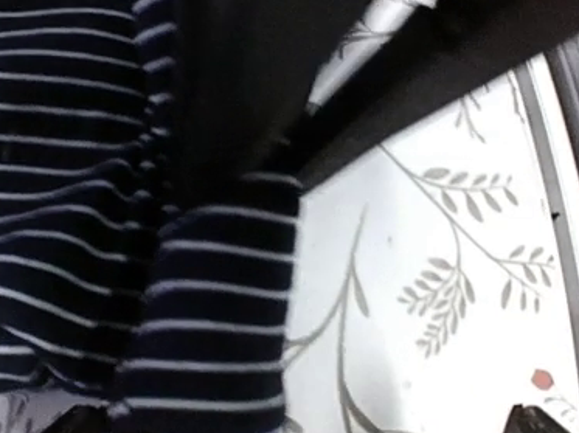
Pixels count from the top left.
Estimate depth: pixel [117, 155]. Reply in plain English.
The camera sees pixel [117, 155] at a depth of 108 mm.
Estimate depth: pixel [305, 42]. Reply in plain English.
The camera sees pixel [305, 42] at a depth of 59 mm.
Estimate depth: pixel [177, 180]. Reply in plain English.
The camera sees pixel [177, 180] at a depth of 91 mm.
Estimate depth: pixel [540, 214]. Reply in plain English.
The camera sees pixel [540, 214] at a depth of 142 mm.
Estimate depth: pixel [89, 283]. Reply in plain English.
The camera sees pixel [89, 283] at a depth of 97 mm.
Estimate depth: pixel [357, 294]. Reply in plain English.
The camera sees pixel [357, 294] at a depth of 125 mm.
